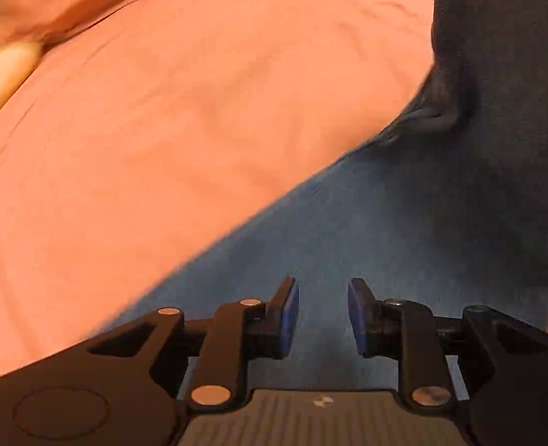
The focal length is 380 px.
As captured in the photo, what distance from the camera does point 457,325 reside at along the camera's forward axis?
89mm

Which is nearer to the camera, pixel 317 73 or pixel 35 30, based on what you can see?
pixel 317 73

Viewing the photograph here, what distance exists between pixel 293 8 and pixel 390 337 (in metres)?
0.425

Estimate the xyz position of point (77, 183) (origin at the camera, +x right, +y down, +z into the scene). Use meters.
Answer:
(-0.193, -0.034, 0.325)

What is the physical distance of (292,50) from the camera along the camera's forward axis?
0.361m

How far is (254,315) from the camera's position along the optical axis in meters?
0.103

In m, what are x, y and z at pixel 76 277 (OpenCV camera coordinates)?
(-0.166, 0.048, 0.278)

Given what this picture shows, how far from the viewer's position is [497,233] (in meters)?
0.207

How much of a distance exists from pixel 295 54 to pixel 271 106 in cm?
7.8

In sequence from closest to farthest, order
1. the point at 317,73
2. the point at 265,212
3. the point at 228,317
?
1. the point at 228,317
2. the point at 265,212
3. the point at 317,73

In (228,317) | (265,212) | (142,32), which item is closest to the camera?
(228,317)

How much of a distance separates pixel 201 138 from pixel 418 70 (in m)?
0.217

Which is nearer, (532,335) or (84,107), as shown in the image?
(532,335)

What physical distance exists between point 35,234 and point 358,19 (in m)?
0.412

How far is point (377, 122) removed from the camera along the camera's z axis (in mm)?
299

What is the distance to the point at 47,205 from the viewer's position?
0.319 m

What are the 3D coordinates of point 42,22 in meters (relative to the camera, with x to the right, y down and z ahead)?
(-0.378, -0.294, 0.435)

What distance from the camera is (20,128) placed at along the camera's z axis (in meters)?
0.388

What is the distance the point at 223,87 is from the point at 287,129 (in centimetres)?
9.1

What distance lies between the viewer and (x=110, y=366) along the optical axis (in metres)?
0.069

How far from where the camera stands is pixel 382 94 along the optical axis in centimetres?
31.3

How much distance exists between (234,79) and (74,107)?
0.664 ft

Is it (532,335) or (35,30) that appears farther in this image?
(35,30)
